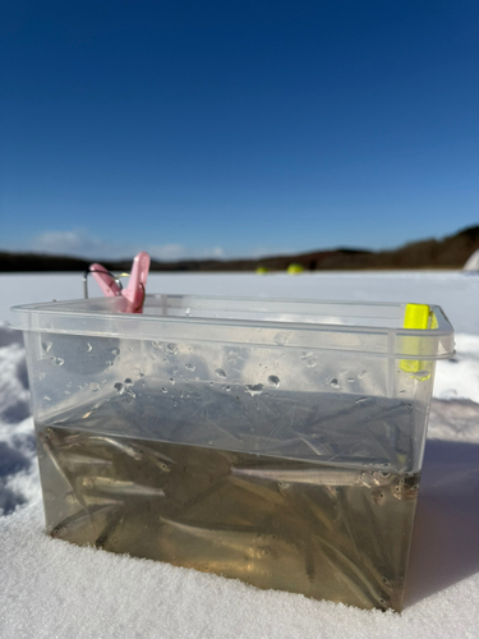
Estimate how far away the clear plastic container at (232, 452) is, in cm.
20.4
